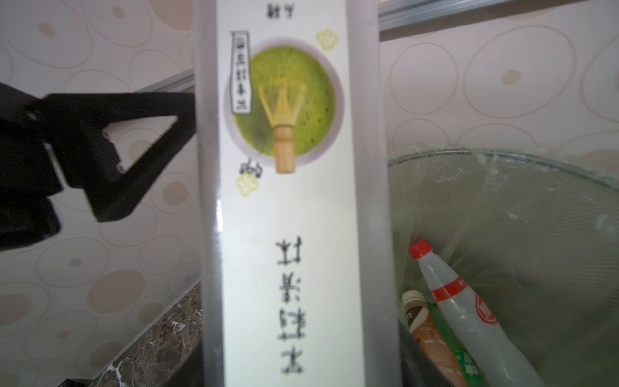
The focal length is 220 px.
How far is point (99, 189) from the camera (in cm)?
11.5
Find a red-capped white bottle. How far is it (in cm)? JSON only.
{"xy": [506, 367], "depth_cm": 26.2}
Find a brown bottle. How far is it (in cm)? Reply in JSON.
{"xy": [424, 332], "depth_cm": 7.7}
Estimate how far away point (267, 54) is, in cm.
6.3
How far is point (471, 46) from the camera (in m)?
0.28
